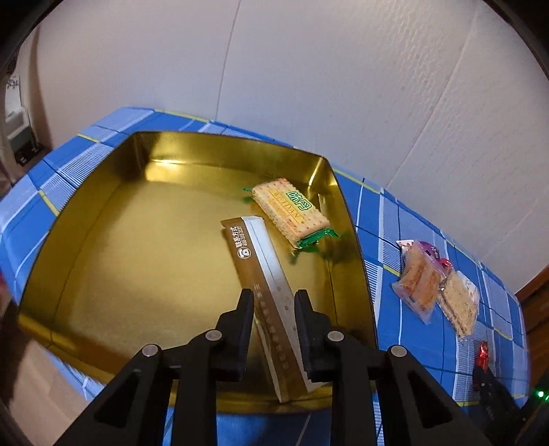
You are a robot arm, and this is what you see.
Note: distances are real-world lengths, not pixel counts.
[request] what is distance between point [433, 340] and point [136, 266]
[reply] 346 millimetres.
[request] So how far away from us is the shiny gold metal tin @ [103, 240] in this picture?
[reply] 171 millimetres.
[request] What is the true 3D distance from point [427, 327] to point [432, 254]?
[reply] 106 millimetres.
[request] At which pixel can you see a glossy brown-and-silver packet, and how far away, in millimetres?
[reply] [261, 274], 173 millimetres
